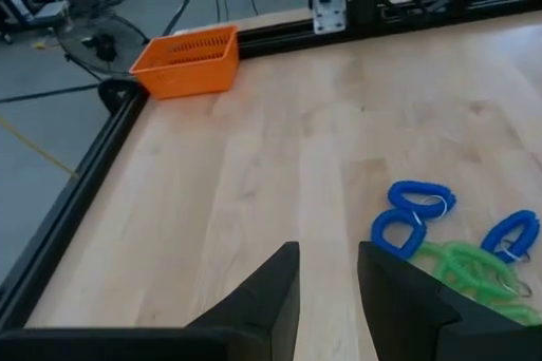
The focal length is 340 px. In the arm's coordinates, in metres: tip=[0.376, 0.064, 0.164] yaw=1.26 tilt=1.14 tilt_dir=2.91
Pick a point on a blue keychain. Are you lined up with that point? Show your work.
Blue keychain: pixel (524, 217)
Spot straight below the gripper: below the picture
Offset right in the picture ≈ 0.156 m
Offset up in the picture ≈ 0.122 m
Picture right, in the arm's axes = (cos(yaw), sin(yaw)) = (cos(1.26), sin(1.26)) = (0.306, 0.952)
Picture up, in the arm's axes = (-sin(yaw), cos(yaw)) = (-0.952, 0.306)
Move = offset right × picture right + offset up × picture up = 0.156 × (0.306, 0.952) + 0.122 × (-0.952, 0.306) = (-0.068, 0.186) m
Target = tip + move = (0.376, 0.064) + (-0.068, 0.186) = (0.308, 0.250) m
Distance to move = √((-0.068)² + 0.186²) = 0.198 m
Lined up (within 0.02 m)? 0.198 ≥ 0.02, so no
